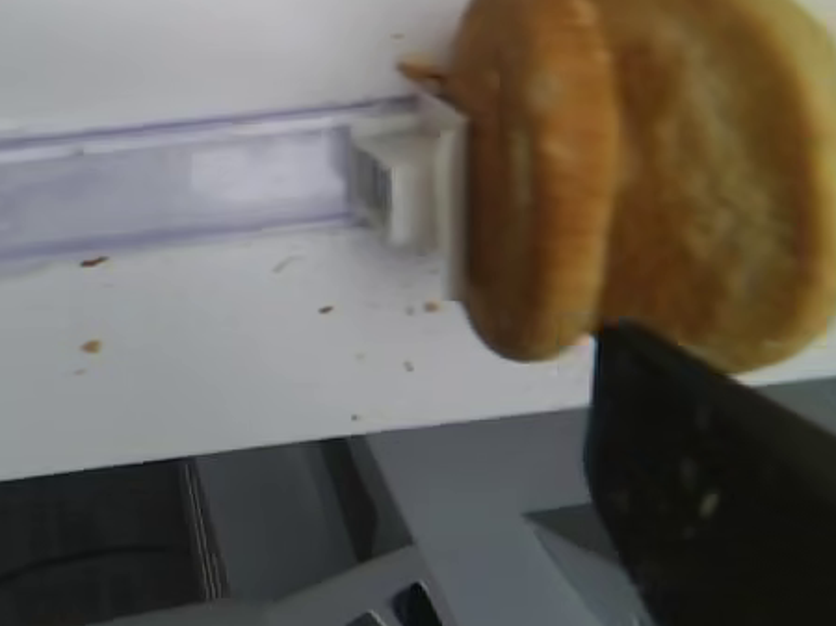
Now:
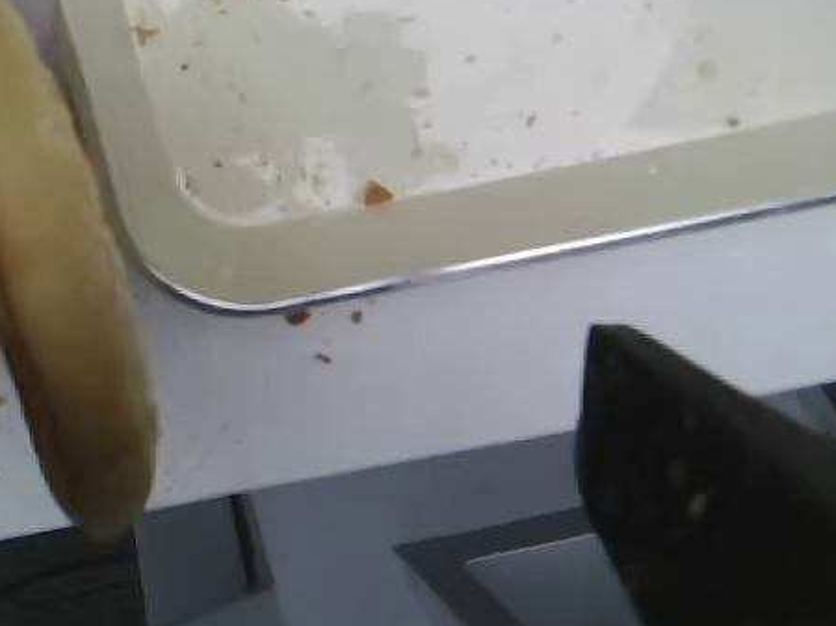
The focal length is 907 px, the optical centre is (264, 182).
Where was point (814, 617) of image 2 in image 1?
on the gripper
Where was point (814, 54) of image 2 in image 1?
out of view
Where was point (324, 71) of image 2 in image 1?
hidden
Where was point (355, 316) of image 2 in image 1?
hidden
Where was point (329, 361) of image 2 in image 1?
hidden
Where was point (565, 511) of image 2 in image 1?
hidden
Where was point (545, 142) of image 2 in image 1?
out of view
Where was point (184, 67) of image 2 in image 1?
hidden
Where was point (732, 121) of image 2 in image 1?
out of view
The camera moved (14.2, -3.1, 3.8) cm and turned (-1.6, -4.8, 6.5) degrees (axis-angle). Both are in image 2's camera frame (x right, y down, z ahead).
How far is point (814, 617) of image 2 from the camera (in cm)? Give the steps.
In image 1: it moves with the camera, so can't triangulate
Depth ≈ 7.3 cm
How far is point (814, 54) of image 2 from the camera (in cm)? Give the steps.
In image 1: out of view, so can't triangulate
Depth ≈ 20.5 cm
